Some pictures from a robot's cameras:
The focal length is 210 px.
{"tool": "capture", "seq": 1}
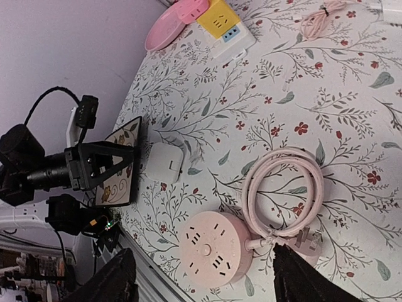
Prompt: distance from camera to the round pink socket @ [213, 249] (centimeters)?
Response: About 23.9 cm

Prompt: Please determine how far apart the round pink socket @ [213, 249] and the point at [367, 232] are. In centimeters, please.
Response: About 17.4 cm

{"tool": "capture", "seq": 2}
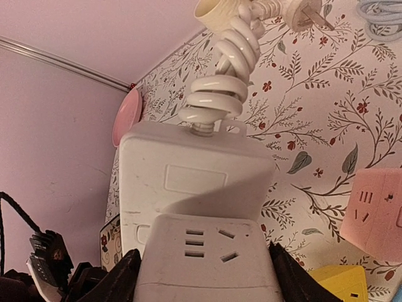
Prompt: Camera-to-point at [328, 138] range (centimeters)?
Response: About 20.8 cm

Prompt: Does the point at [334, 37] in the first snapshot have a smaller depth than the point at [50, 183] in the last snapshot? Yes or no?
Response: Yes

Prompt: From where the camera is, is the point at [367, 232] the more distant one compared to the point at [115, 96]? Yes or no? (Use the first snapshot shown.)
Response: No

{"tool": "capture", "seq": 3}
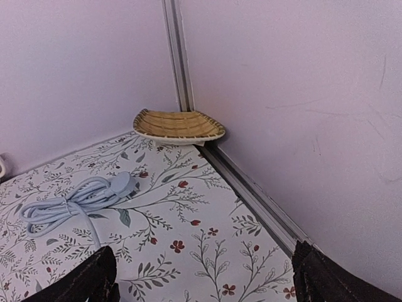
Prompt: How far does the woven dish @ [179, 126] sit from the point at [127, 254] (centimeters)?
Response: About 29.5 cm

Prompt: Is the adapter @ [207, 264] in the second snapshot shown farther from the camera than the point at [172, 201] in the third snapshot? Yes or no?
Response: No

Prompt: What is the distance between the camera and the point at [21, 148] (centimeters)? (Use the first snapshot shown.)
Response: About 23.1 cm

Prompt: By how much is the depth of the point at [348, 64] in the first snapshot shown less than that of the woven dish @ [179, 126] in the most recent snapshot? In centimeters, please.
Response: 24.5 cm

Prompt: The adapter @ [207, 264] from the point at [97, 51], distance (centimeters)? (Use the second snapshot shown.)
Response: About 75.7 cm

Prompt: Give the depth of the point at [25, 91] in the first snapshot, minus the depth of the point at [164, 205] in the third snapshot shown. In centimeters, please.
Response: 18.6 cm

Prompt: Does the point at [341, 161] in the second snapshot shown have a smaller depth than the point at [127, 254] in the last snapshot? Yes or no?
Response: Yes

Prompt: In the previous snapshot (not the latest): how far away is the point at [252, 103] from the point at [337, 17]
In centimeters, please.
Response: About 18.5 cm

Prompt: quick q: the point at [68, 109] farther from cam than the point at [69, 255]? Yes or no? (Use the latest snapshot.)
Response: Yes

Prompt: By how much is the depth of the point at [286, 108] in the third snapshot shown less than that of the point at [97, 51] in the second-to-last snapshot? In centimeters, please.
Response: 38.8 cm

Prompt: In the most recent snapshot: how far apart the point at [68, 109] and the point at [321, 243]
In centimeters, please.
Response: About 52.6 cm

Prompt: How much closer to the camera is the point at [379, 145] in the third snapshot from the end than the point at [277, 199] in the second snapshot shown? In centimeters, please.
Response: 6.8 cm

